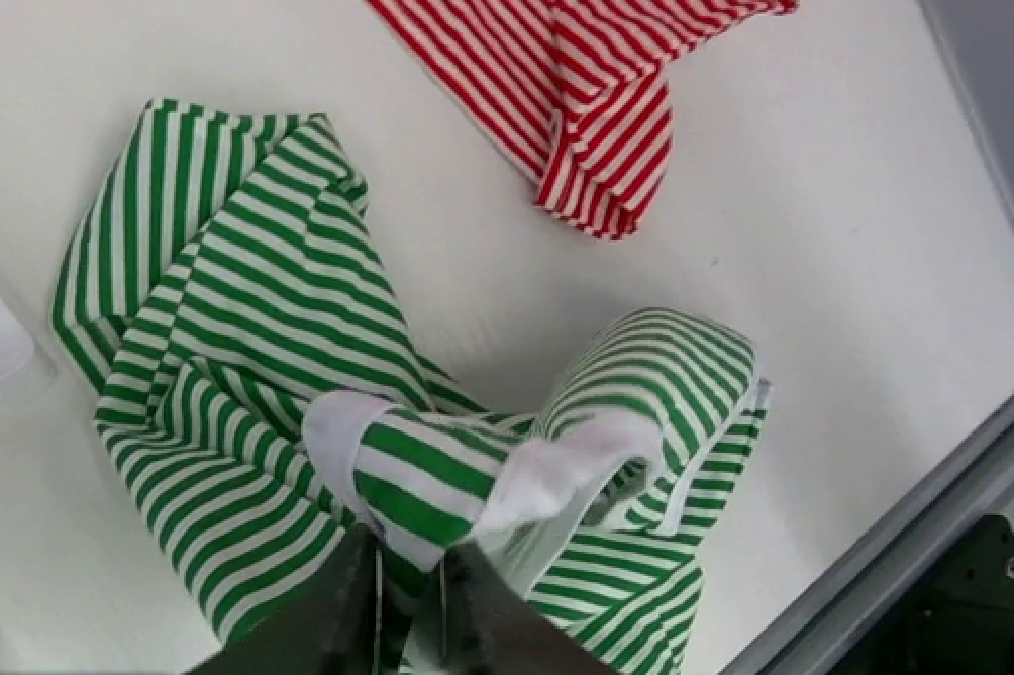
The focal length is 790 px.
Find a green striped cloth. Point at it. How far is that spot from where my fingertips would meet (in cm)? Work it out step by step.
Where the fingertips would meet: pixel (415, 546), depth ≈ 14.9 cm
Green striped cloth: pixel (271, 415), depth ≈ 30.0 cm
Forward = object depth - fingertip depth = 30.0 - 14.9 = 15.1 cm
Right of the fingertips ≈ -5.6 cm
Down from the fingertips ≈ -3.0 cm
Straight-line distance = √(forward² + right² + down²) = √(15.1² + (-5.6)² + (-3.0)²) = 16.4 cm
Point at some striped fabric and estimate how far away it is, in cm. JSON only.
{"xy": [554, 43], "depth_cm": 38.6}
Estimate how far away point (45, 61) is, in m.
0.306
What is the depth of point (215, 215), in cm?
29.9
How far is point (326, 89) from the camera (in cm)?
34.8
